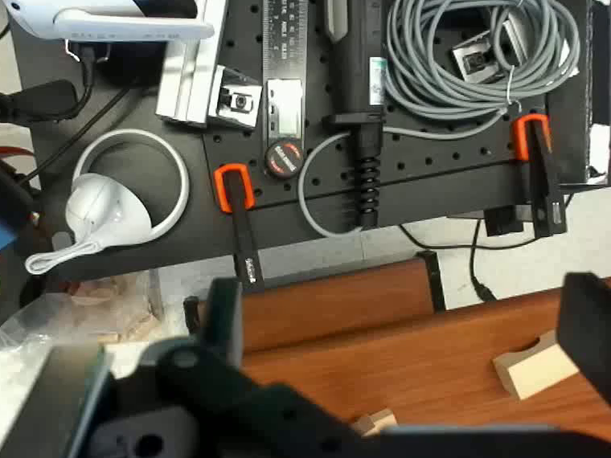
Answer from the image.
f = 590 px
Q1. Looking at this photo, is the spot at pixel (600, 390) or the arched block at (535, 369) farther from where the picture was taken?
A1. The arched block at (535, 369)

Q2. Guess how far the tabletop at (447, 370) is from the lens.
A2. 50.8 centimeters

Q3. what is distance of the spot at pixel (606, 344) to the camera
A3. 13.8 centimeters

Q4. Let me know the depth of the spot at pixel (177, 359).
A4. 11.2 centimeters

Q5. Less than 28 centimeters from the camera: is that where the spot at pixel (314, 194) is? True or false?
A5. False

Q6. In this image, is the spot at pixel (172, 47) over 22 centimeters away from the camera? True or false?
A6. True

